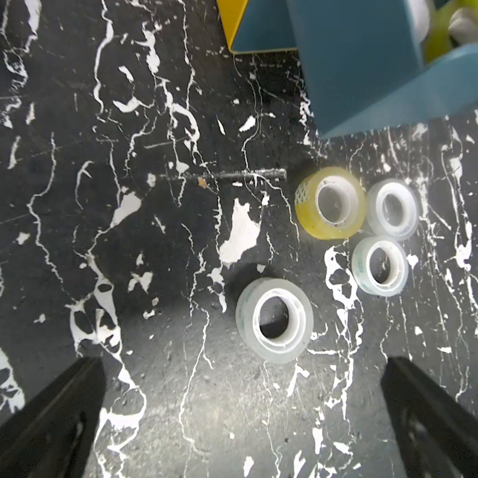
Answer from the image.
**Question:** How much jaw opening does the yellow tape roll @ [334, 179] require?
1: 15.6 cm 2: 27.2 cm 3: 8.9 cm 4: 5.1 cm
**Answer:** 4

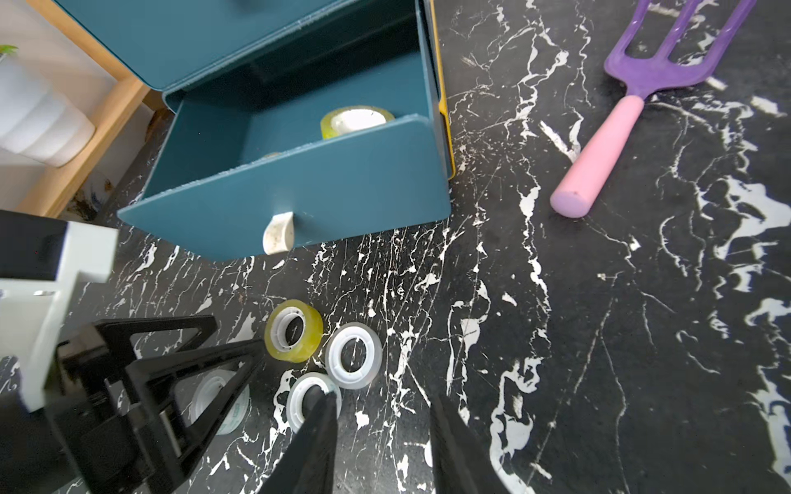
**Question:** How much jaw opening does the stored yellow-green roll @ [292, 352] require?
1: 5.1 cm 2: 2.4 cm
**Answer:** 1

